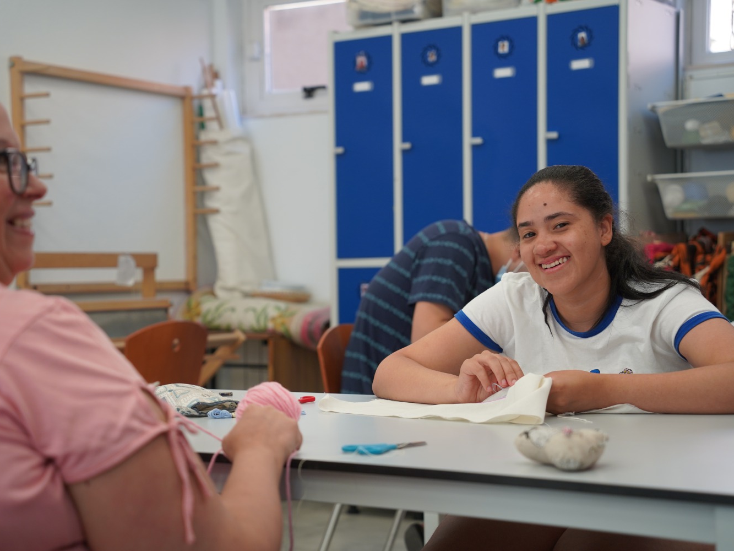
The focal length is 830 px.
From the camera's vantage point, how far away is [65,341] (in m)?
0.75

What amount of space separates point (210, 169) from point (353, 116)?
3.51 ft

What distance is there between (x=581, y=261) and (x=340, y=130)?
267 cm

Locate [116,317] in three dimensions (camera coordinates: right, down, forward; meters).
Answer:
(-1.03, 0.17, 3.42)

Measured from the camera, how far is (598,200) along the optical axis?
1.69 m

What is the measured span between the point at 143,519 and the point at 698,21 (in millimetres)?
3948

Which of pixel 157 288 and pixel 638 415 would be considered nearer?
pixel 638 415

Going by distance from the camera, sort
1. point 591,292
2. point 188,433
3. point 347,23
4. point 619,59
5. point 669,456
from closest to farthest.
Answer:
point 669,456
point 188,433
point 591,292
point 619,59
point 347,23

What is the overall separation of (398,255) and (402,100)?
1784 millimetres

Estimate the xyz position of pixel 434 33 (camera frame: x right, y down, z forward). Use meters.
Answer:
(0.31, -1.13, 3.90)

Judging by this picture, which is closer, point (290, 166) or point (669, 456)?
point (669, 456)

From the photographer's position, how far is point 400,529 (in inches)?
133

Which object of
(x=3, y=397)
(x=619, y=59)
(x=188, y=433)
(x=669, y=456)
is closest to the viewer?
(x=3, y=397)

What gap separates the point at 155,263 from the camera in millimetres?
3938

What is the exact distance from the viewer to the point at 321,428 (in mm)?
1272

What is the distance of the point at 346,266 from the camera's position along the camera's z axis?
164 inches

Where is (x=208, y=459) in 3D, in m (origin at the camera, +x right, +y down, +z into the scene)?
(-0.21, 0.24, 1.09)

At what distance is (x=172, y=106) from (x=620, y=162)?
2528mm

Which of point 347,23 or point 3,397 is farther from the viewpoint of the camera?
point 347,23

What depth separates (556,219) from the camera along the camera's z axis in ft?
5.44

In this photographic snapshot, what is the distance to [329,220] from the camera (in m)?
4.45

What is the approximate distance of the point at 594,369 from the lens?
63.4 inches

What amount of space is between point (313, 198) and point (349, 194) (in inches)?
26.3
